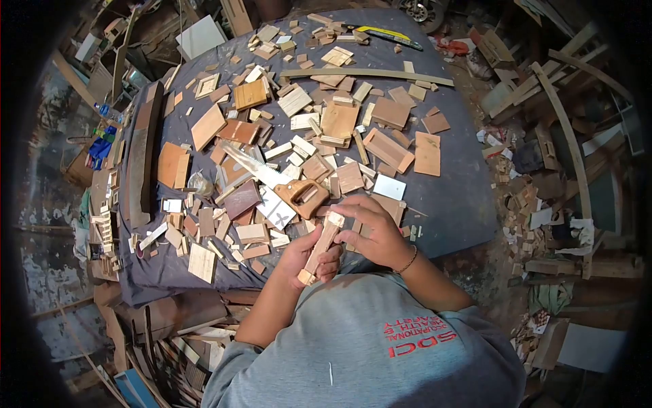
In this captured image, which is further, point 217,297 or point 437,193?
point 217,297

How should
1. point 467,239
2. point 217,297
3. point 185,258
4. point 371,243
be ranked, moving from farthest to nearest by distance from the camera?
point 217,297
point 185,258
point 467,239
point 371,243

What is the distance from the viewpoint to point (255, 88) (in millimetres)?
635

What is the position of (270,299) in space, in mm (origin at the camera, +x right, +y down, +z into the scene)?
(-111, 161, 337)

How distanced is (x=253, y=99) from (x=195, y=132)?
10.60 inches

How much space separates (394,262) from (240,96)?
2.368 ft

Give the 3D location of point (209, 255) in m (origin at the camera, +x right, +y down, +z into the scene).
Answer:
(-0.415, 0.156, 0.605)

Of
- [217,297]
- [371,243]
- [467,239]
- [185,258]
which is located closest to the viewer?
[371,243]

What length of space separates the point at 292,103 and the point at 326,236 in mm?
524

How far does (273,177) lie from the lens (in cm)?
60.5

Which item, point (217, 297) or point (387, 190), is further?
point (217, 297)

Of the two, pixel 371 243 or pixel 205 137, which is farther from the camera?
pixel 205 137

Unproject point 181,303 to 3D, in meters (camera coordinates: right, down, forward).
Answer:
(-0.968, 0.605, 0.979)

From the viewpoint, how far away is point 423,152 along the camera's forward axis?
0.60 m

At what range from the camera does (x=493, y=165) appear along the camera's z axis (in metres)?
1.29

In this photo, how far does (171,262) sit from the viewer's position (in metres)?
0.63

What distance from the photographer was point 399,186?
1.974ft

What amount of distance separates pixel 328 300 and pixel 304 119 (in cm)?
54.4

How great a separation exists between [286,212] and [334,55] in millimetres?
633

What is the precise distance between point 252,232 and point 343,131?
16.30 inches

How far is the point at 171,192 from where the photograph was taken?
657mm

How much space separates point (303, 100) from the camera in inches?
24.98

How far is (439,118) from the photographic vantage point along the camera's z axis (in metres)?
0.62
